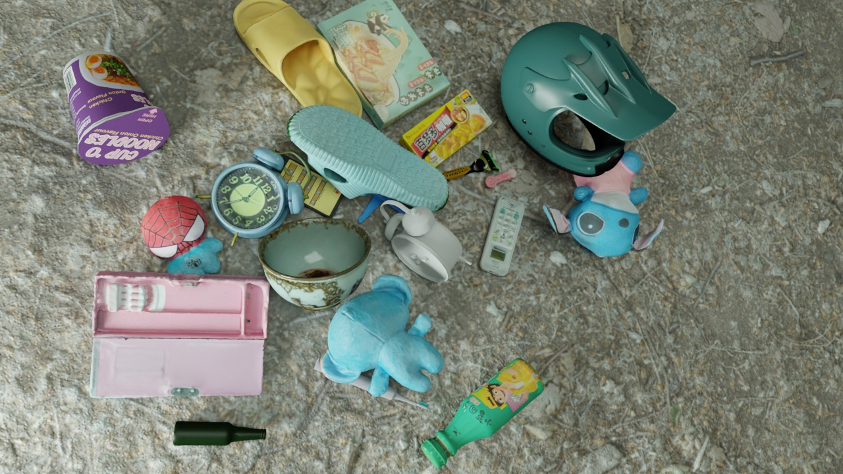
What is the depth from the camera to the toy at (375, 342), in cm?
89.6
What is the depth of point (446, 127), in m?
1.012
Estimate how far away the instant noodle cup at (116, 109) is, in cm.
84.7
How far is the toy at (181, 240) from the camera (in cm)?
86.5
